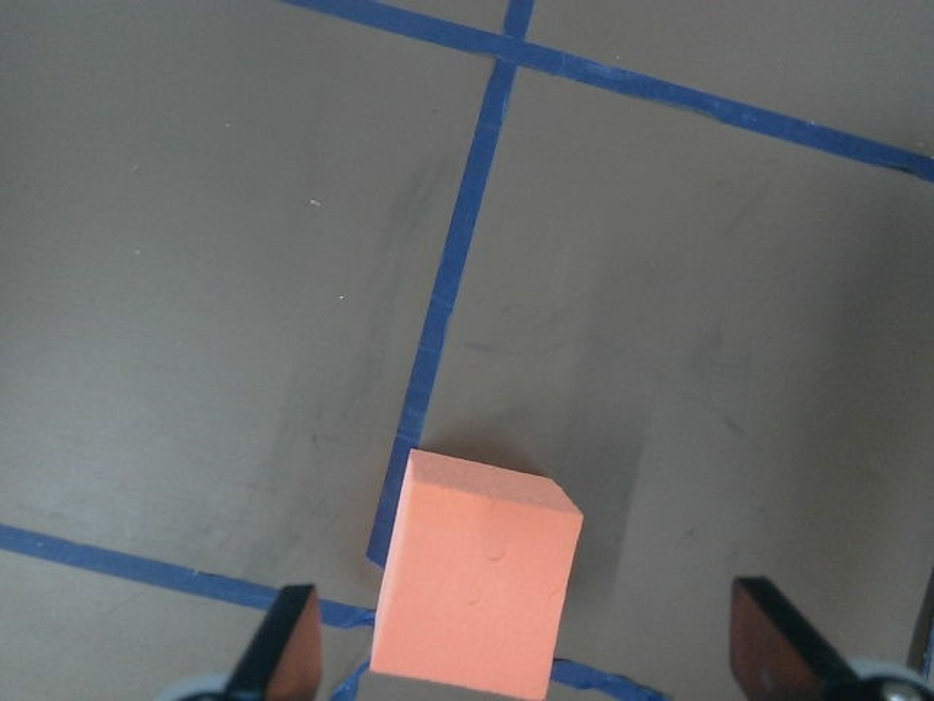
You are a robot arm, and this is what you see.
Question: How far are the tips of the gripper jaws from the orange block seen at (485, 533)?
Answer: 0.058 m.

